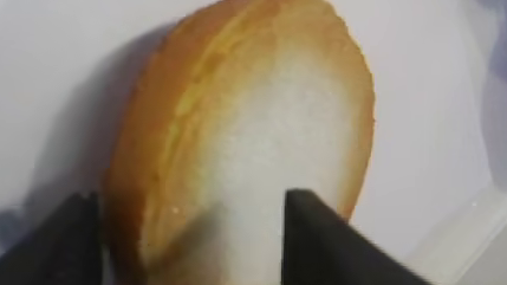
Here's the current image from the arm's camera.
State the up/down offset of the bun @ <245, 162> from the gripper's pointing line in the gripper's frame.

Up 1.7 centimetres

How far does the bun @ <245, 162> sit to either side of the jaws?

Right 1.2 centimetres

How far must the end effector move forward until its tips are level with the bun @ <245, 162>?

~1.0 centimetres

